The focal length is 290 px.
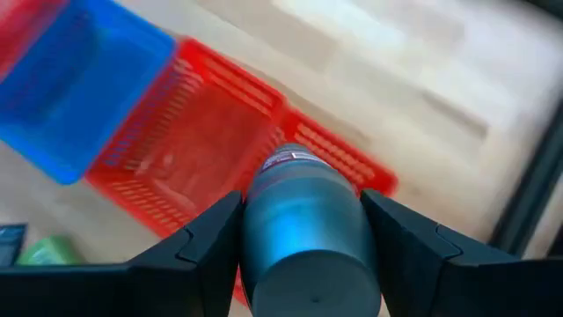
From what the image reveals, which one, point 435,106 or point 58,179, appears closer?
point 58,179

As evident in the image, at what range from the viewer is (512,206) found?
282mm

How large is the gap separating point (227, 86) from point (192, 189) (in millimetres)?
111

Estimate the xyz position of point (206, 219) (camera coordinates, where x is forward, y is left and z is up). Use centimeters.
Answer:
(7.9, 2.0, -1.7)

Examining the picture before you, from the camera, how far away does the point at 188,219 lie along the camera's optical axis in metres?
0.278

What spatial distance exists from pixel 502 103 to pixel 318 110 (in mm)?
197

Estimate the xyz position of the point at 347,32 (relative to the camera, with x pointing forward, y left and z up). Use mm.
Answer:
(314, -74, 138)

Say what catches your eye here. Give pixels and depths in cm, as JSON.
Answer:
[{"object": "grey-blue bottle", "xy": [303, 233], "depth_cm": 7.3}]

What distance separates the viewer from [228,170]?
29.3 cm

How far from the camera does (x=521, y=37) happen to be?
1.019ft

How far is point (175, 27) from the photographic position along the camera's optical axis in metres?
0.317

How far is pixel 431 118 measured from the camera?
300 mm

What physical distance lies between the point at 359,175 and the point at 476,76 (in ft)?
0.589

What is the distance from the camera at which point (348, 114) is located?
30.2 centimetres

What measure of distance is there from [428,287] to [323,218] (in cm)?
2.9

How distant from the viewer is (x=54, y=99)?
0.293 m

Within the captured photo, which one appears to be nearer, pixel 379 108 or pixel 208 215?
pixel 208 215

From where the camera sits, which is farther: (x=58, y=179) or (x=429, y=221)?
(x=58, y=179)
